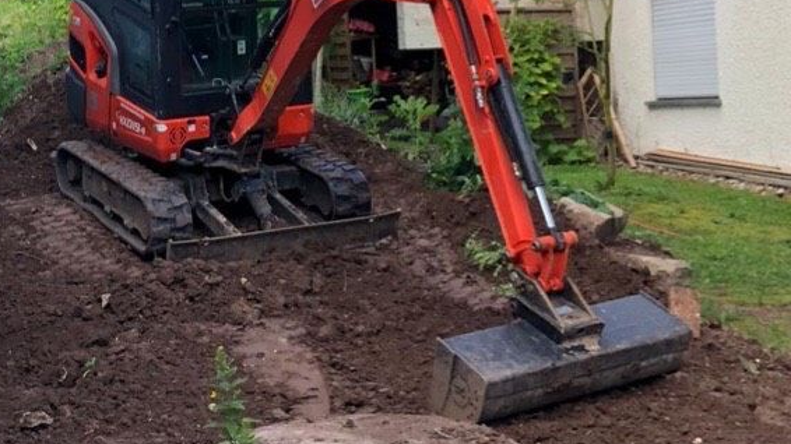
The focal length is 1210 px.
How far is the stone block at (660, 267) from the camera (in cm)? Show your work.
Endpoints: (622, 258), (689, 273)
True size ≈ 39.2 cm
Size in the image = sqrt((689 - 622)^2 + (273 - 258)^2) = 69 px
Depth = focal length * true size / size in the image = 1210 * 39.2 / 69 = 687.4 cm
